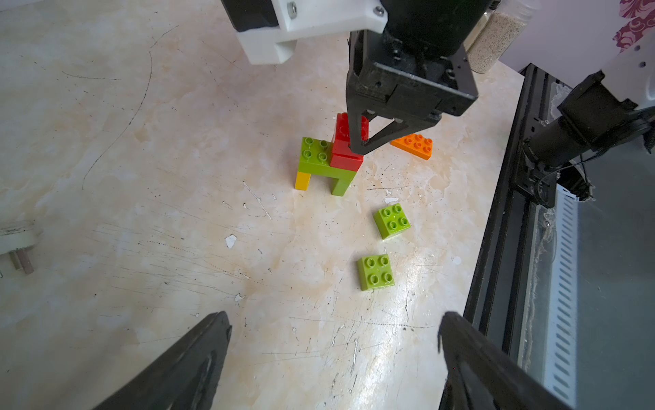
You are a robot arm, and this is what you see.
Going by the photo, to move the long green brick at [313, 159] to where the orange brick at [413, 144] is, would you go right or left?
Right.
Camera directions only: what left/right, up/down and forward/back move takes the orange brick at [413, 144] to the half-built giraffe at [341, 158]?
Left: 11.7 centimetres, down: 3.9 centimetres and back: 12.2 centimetres.
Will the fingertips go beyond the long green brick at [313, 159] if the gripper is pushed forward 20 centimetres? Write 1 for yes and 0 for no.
1
